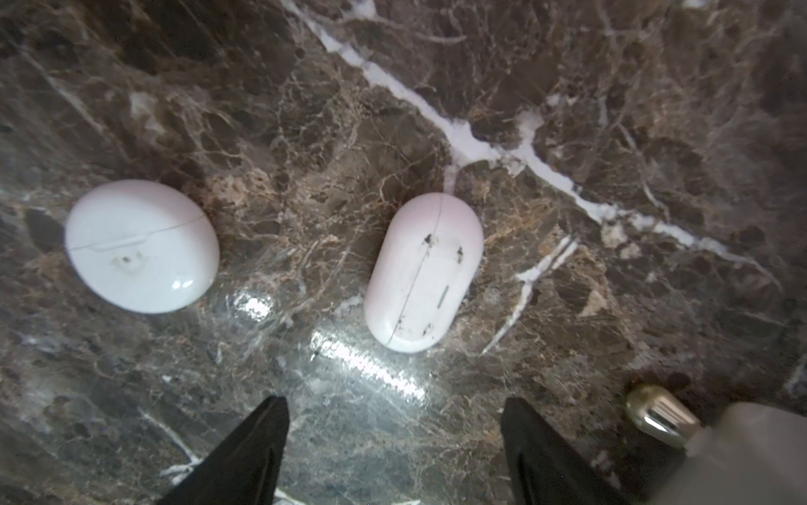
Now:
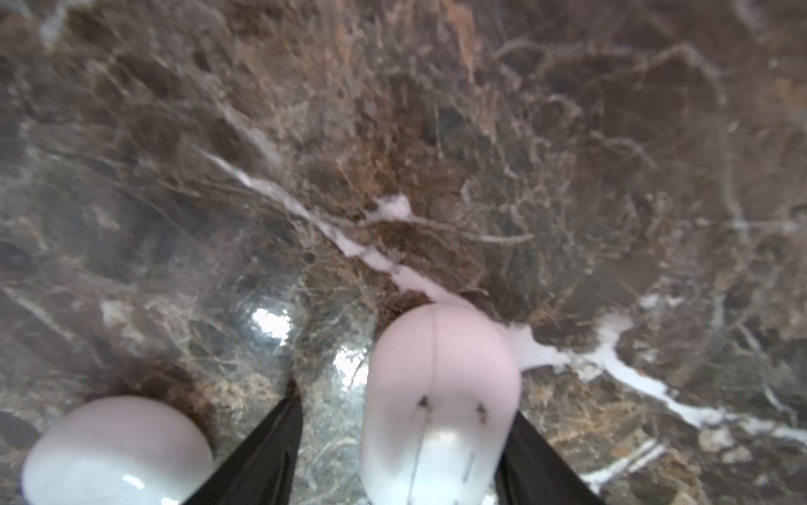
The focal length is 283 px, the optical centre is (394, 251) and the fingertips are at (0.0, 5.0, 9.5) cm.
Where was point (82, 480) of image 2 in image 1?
[118, 223]
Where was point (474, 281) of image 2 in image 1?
[425, 78]
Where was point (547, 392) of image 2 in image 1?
[485, 187]
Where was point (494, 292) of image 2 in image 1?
[440, 89]
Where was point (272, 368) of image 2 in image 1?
[270, 162]
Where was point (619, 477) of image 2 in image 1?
[545, 274]
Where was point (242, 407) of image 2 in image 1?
[244, 203]
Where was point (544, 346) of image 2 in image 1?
[480, 142]
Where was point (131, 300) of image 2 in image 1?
[155, 92]
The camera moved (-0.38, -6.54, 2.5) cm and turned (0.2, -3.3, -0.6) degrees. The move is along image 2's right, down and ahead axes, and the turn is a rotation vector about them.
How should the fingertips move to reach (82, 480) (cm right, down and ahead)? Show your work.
In image 1: (118, 223)
Lens distortion: small
Corrected for the turn = (118, 223) rotated by (-0.2, 3.3, 0.6) degrees = (149, 223)
Shift in y = 223 - 480 = -257 px
Pixels from centre = 223 - 251 = -28 px
Depth = (focal length · move down - pixels from centre · move ahead) / shift = (283 · (-6.54) - (-28) · 2.5) / (-257) = (-1850.82 - (-70)) / (-257) = -1780.82 / (-257) = 6.9 cm
Right of the camera ≈ -7.7 cm
Down from the camera ≈ 5.3 cm
Offset = (right, down, depth) - fingertips = (-7.7, 5.3, 6.9) - (0.0, 5.0, 9.5) = (-7.7, 0.3, -2.6) cm
Would the fingertips close on that exact spot? no
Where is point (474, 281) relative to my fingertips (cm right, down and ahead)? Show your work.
In image 1: (425, 78)
Lens distortion: small
Corrected for the turn = (425, 78) rotated by (-0.2, 3.3, 0.6) degrees = (443, 78)
Shift in y = 78 - 281 = -203 px
Pixels from centre = 78 - 251 = -173 px
Depth = (focal length · move down - pixels from centre · move ahead) / shift = (283 · (-6.54) - (-173) · 2.5) / (-203) = (-1850.82 - (-432.5)) / (-203) = -1418.32 / (-203) = 7.0 cm
Right of the camera = (x - centre x) · depth / focal length = (474 - 394) · 7.0 / 283 = 2.0 cm
Down from the camera = (y - centre y) · depth / focal length = (281 - 251) · 7.0 / 283 = 0.7 cm
Offset = (right, down, depth) - fingertips = (2.0, 0.7, 7.0) - (0.0, 5.0, 9.5) = (2.0, -4.3, -2.5) cm
Would the fingertips close on that exact spot? no
